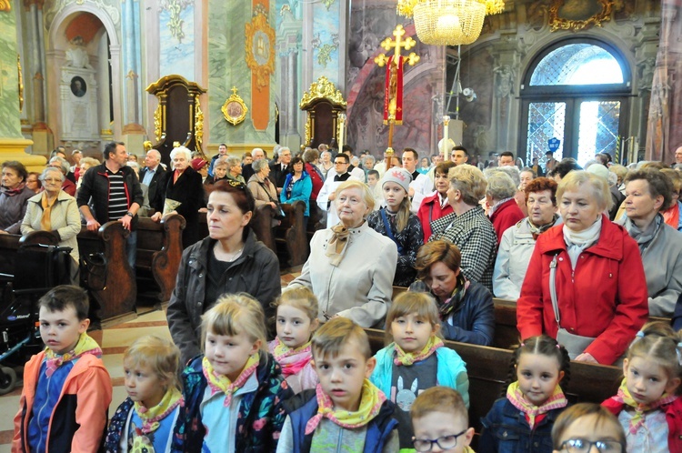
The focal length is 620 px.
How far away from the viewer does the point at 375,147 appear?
1645 centimetres

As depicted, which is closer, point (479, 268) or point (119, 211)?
point (479, 268)

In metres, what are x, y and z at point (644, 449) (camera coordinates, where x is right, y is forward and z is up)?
(1.05, 2.16, -0.78)

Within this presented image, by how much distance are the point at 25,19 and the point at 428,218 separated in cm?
1469

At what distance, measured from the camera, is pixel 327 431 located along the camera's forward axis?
2133 millimetres

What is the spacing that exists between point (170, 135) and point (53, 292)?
8.72 meters

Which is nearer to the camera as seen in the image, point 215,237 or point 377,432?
point 377,432

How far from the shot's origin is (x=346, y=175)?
785cm

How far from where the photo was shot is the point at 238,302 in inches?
95.9

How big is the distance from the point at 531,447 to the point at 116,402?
9.57ft

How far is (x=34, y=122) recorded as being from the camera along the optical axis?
1593 cm

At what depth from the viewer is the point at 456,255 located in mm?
3072

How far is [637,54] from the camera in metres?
16.1

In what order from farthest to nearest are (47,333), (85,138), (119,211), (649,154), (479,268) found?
(85,138) → (649,154) → (119,211) → (479,268) → (47,333)

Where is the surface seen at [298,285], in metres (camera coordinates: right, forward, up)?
(-0.22, 3.17, -0.30)

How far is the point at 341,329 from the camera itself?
7.14 ft

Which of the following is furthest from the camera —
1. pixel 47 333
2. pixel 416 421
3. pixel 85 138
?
pixel 85 138

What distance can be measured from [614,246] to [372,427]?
56.9 inches

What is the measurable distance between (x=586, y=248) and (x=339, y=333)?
134cm

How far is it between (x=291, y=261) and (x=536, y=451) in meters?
6.71

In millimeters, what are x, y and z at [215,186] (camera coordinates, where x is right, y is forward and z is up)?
(-590, 2943, 187)

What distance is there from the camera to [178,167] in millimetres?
6895

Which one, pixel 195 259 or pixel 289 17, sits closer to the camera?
pixel 195 259
